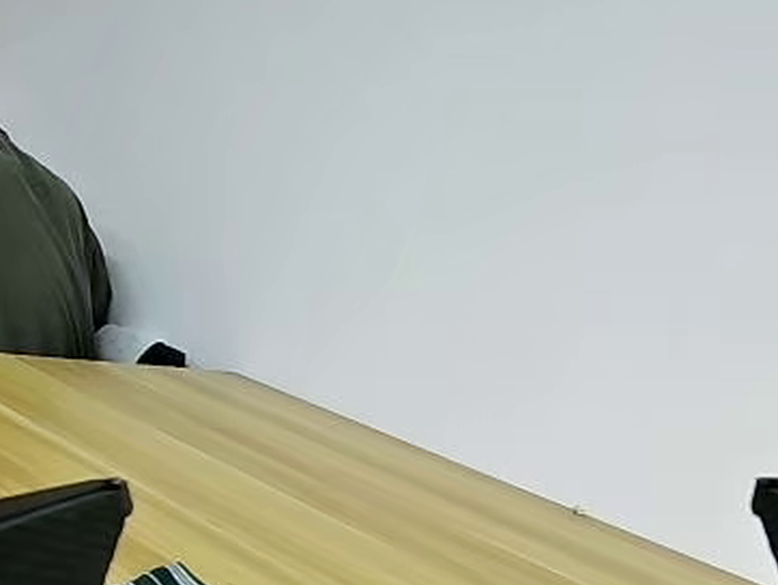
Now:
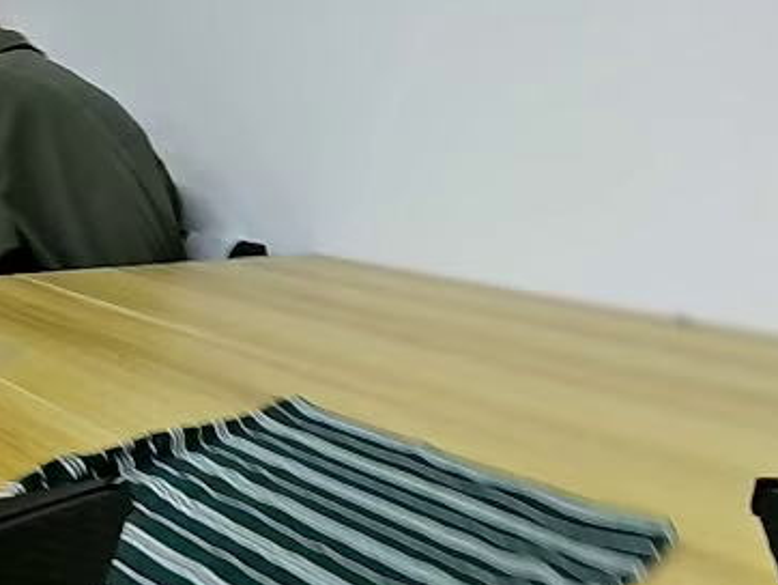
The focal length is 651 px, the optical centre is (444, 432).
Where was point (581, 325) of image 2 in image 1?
[488, 510]
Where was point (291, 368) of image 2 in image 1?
[179, 518]
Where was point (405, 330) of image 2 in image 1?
[312, 487]
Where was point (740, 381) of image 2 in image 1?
out of view
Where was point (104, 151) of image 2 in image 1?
[35, 231]
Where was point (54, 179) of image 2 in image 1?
out of view
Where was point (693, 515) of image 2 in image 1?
out of view
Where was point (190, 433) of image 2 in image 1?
out of view
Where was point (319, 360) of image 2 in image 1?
[214, 515]
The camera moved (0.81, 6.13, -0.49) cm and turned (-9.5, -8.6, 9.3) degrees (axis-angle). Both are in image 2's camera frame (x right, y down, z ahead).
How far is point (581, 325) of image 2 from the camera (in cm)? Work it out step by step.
Same point in image 1: (488, 510)
Lens distortion: small
Corrected for the turn = (488, 510) rotated by (9.5, 8.6, -9.3) degrees = (591, 386)
Parallax in y = 386 - 325 = 61 px
Pixels from centre = 386 - 432 = -46 px
Depth = (focal length × move down - pixels from centre × move ahead) / parallax = (651 × 6.13 - (-46) × (-0.49)) / 61 = (3990.63 - 22.54) / 61 = 3968.09 / 61 = 65.1 cm
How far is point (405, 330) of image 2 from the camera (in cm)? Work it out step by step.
Same point in image 1: (312, 487)
Lens distortion: small
Corrected for the turn = (312, 487) rotated by (9.5, 8.6, -9.3) degrees = (413, 391)
Parallax in y = 391 - 330 = 61 px
Pixels from centre = 391 - 432 = -41 px
Depth = (focal length × move down - pixels from centre × move ahead) / parallax = (651 × 6.13 - (-41) × (-0.49)) / 61 = (3990.63 - 20.09) / 61 = 3970.54 / 61 = 65.1 cm
